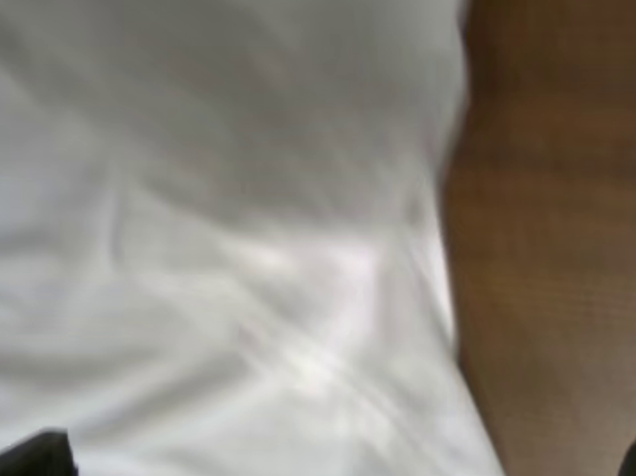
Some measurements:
[request] Along the approach axis only, how far from the fingertips to the white cloth at column 122, row 120 in cm?
[reply] 11.9 cm ahead.
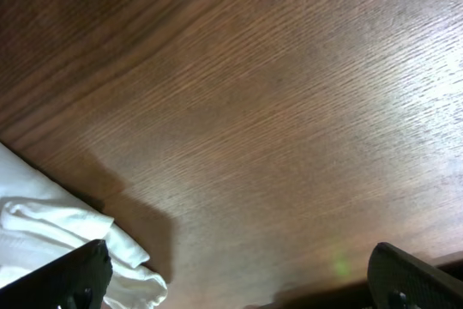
[request] Along the approach axis only, how far from the fingertips to the white cloth at column 31, row 222 in cm?
[reply] 11.9 cm ahead.
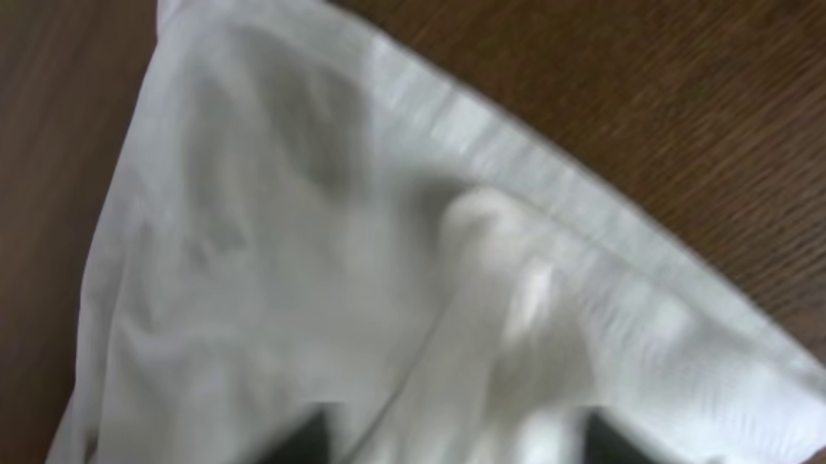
[request] Along the approach axis only, how far from the fingertips to the white cloth at column 292, row 289 in cm?
[reply] 10.3 cm ahead.
